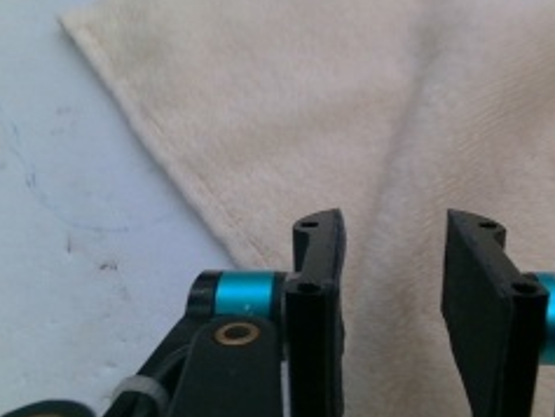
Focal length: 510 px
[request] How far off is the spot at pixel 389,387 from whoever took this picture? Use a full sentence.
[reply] The camera is separated from the spot at pixel 389,387 by 9.6 centimetres.
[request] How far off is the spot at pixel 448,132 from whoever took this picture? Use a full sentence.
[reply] The camera is separated from the spot at pixel 448,132 by 13.8 centimetres.
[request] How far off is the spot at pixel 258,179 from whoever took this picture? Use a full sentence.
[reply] The camera is separated from the spot at pixel 258,179 by 15.4 centimetres.
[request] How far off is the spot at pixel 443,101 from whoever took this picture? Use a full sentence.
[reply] The camera is separated from the spot at pixel 443,101 by 14.8 centimetres.
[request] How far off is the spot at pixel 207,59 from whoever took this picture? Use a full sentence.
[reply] The camera is separated from the spot at pixel 207,59 by 18.5 centimetres.
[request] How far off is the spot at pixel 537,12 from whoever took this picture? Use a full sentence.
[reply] The camera is separated from the spot at pixel 537,12 by 16.4 centimetres.
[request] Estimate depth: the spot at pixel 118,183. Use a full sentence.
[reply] The depth at the spot at pixel 118,183 is 16.1 centimetres.
